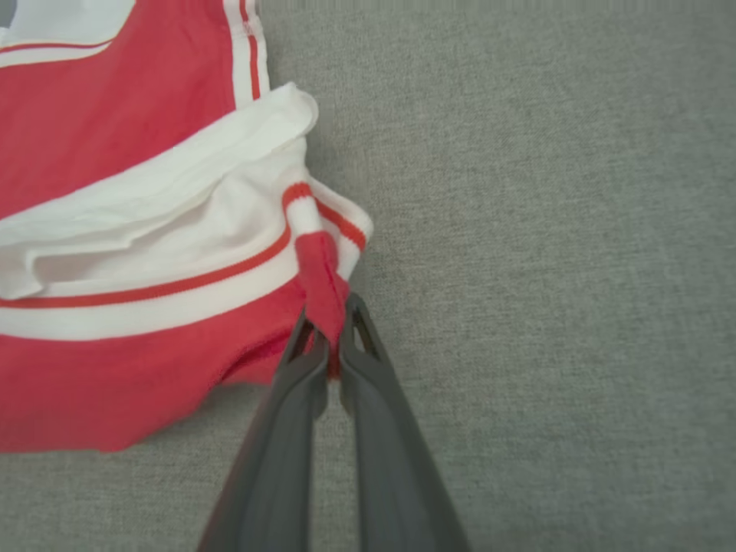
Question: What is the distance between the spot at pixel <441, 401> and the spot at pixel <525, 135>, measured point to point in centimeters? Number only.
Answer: 10.2

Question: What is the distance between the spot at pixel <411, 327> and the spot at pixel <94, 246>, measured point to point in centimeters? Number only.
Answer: 10.7

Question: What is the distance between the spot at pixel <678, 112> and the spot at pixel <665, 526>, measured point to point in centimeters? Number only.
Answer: 13.6

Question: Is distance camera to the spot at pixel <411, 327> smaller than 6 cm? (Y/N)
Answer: N

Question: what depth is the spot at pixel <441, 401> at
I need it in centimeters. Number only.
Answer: 12.3

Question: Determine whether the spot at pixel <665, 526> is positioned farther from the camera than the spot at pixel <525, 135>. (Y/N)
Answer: N

